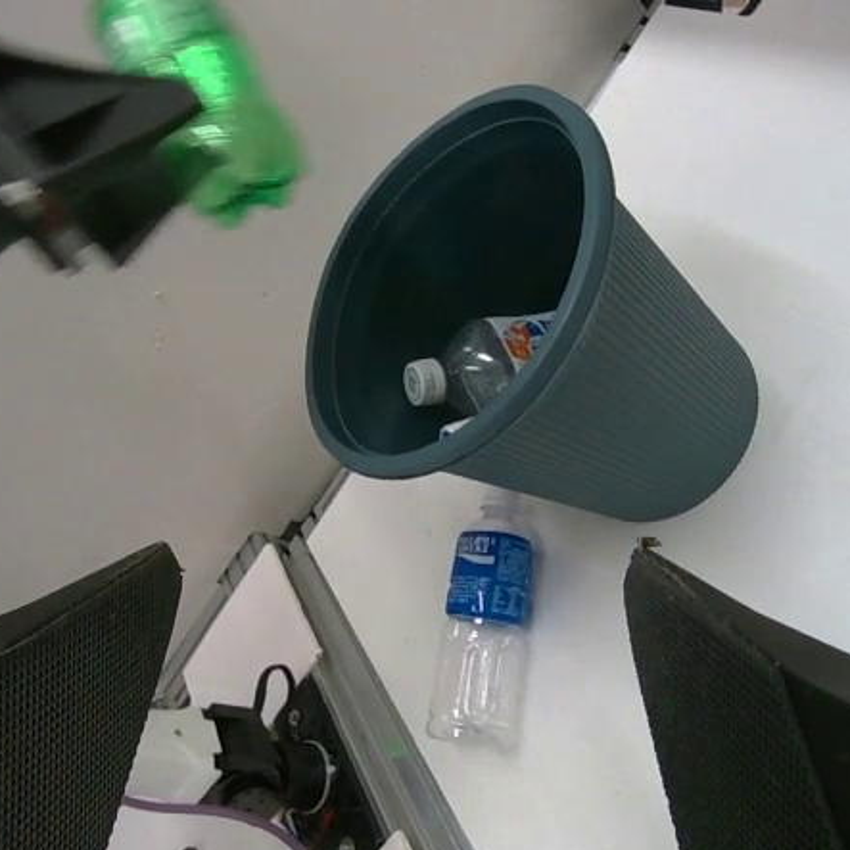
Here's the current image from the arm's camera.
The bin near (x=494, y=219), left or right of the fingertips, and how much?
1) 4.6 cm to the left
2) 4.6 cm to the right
2
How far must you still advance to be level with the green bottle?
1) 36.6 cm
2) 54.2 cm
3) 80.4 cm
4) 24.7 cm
4
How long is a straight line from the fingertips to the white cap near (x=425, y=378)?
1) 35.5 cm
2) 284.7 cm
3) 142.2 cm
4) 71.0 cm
1
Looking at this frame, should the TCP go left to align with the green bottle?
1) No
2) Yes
2
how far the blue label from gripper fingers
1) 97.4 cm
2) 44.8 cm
2
